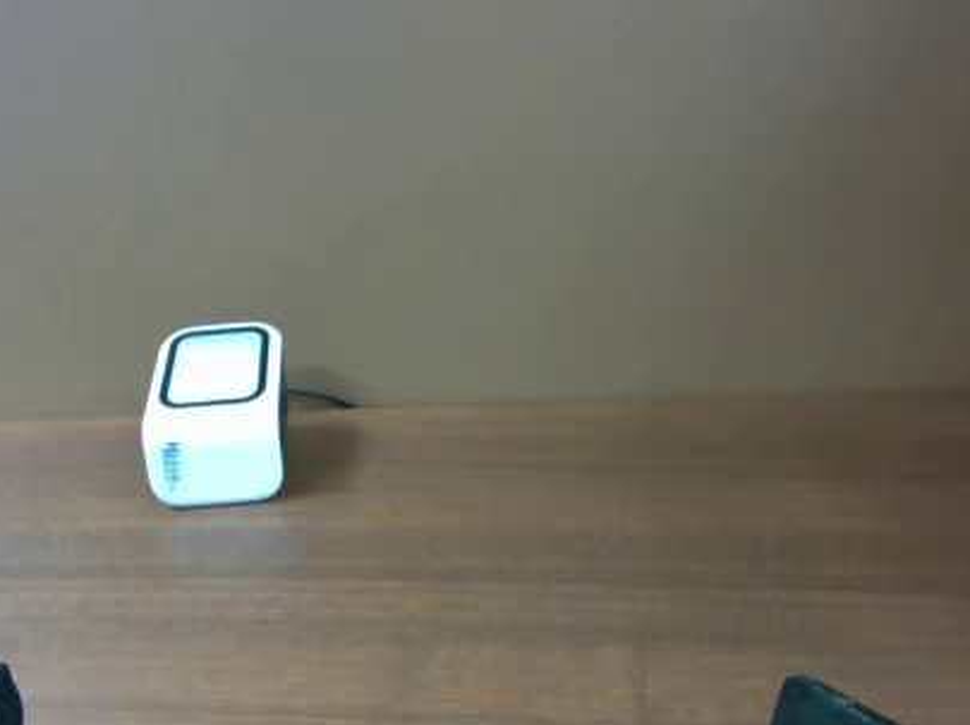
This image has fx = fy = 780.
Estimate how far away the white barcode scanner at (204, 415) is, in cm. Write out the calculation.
Real span ≈ 9.2 cm
Opposite edges: (144, 415), (283, 415)
Span in pixels = 283 − 144 = 139 px
Depth = focal length × real span ÷ span in pixels = 780 × 9.2 ÷ 139 = 51.6 cm
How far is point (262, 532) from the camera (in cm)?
48.5
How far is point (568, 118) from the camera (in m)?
0.54
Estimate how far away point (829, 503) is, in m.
0.47
